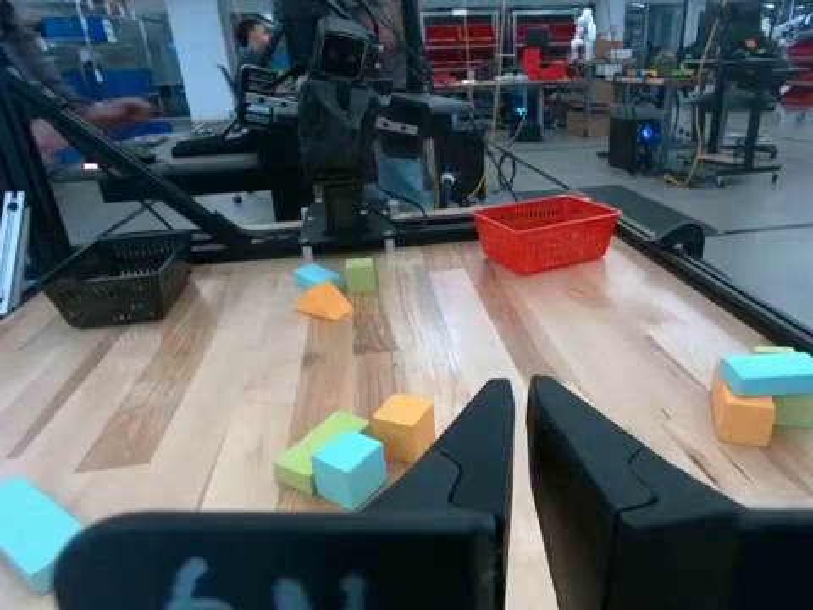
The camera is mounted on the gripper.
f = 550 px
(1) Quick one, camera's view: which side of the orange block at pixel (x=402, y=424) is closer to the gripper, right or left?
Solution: right
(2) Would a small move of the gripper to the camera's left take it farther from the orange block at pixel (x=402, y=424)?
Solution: no
